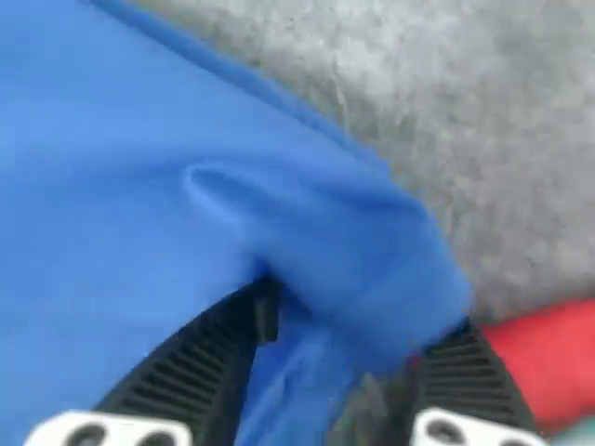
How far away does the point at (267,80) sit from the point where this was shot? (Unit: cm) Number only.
12.8
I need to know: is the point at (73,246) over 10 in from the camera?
nope
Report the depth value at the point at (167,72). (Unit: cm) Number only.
11.9
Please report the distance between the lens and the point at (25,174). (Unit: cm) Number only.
12.2
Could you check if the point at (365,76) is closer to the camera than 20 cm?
yep
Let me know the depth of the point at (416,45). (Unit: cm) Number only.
13.4
